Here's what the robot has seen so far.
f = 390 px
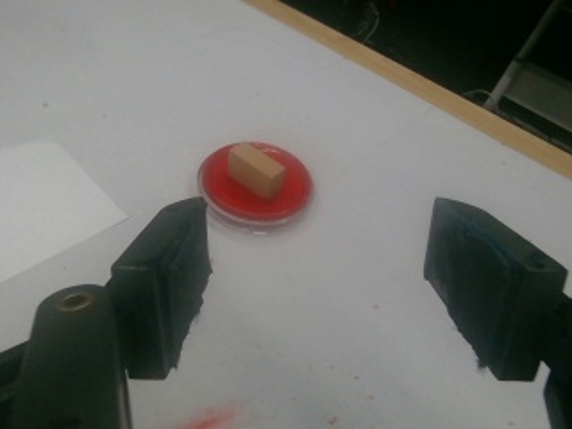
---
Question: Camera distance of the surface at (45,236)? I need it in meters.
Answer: roughly 0.222 meters

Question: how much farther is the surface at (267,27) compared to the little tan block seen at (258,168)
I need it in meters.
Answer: roughly 0.236 meters

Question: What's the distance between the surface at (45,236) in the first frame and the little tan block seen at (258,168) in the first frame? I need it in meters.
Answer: roughly 0.129 meters

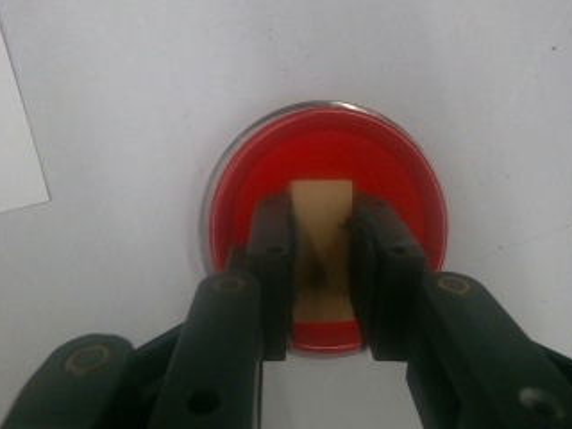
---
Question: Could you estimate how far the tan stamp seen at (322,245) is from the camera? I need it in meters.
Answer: roughly 0.098 meters

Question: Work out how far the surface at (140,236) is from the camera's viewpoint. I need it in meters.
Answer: roughly 0.124 meters

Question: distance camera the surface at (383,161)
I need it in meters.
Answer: roughly 0.125 meters

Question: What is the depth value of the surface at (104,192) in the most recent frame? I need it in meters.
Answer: roughly 0.122 meters

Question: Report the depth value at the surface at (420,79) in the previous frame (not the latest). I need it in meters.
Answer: roughly 0.505 meters

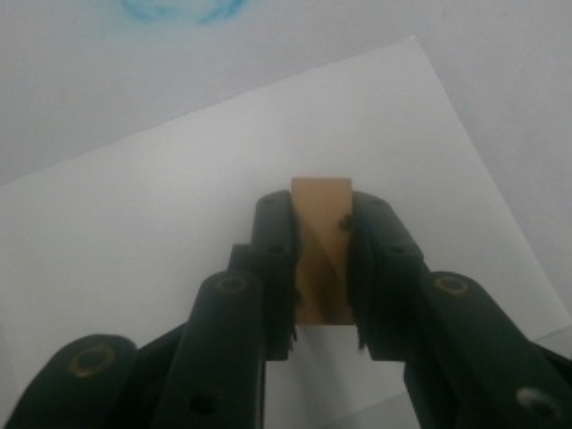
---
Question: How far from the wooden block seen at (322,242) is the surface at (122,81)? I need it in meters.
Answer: roughly 0.087 meters

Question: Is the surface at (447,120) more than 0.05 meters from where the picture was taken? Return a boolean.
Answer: true

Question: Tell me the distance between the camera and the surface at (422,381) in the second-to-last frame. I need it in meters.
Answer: roughly 0.069 meters

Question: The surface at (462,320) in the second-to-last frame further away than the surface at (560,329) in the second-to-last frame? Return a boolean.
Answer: false

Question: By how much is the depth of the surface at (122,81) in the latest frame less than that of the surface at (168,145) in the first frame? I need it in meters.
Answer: 0.167 meters

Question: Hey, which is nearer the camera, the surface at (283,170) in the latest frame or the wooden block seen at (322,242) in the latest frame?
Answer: the wooden block seen at (322,242) in the latest frame

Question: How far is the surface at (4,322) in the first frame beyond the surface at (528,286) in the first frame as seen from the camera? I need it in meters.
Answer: roughly 0.117 meters

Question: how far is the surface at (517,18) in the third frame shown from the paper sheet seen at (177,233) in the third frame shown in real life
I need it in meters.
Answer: roughly 0.132 meters

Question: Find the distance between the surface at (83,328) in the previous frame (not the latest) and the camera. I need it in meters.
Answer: roughly 0.121 meters

